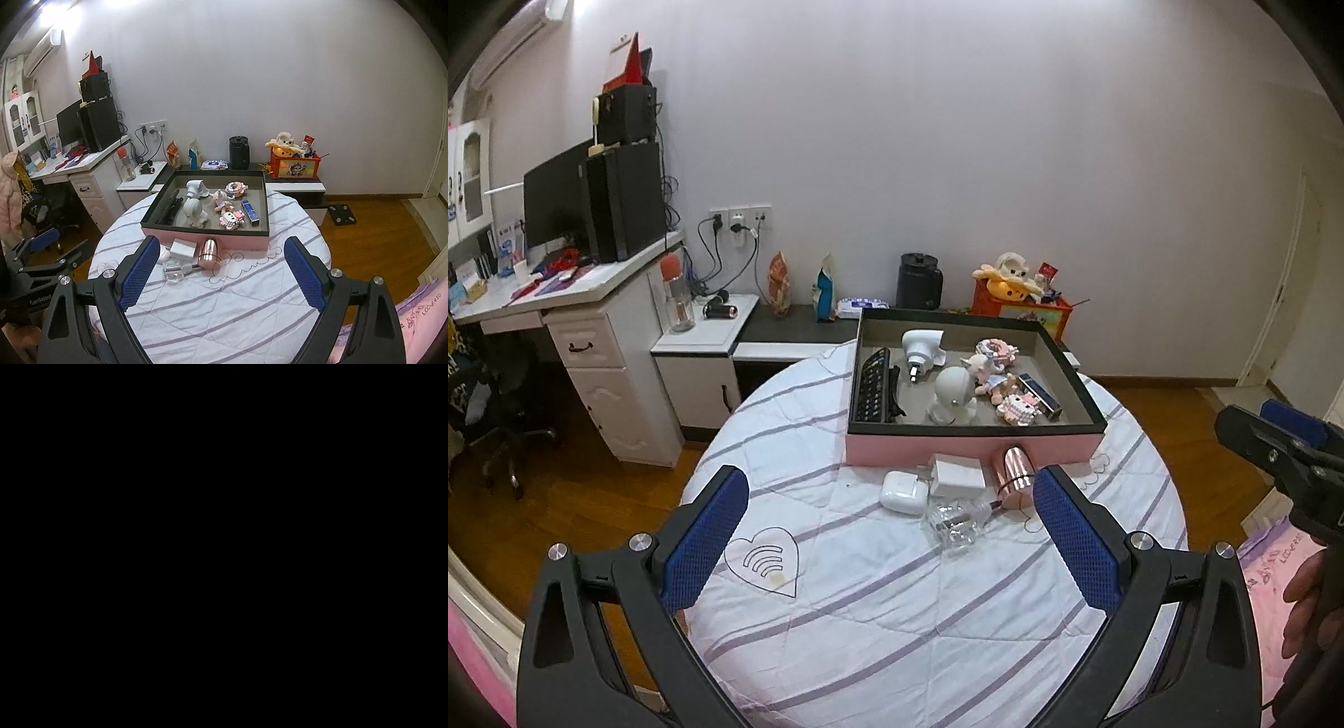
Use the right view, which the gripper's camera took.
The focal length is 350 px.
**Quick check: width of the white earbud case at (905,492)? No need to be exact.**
0.04 metres

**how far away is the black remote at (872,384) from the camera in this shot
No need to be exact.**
0.40 metres

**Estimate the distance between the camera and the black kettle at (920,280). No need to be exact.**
1.12 metres

